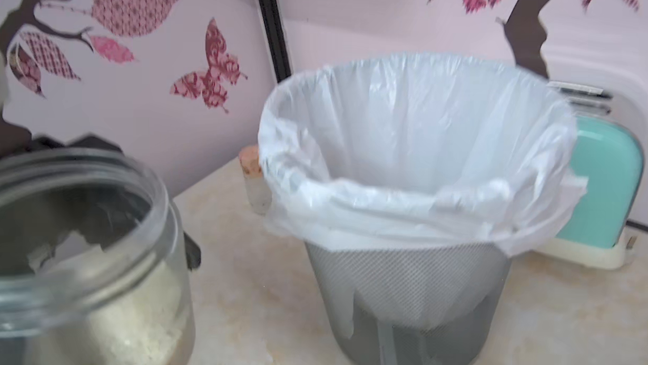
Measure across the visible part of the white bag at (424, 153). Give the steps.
Real size ≈ 22.7 cm
Endpoints: (259, 149), (570, 157)
Apparent size = √((570 − 259)² + (157 − 149)²) = 311 px
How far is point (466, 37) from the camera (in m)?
0.632
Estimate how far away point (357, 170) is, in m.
0.439
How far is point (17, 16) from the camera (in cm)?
52.0
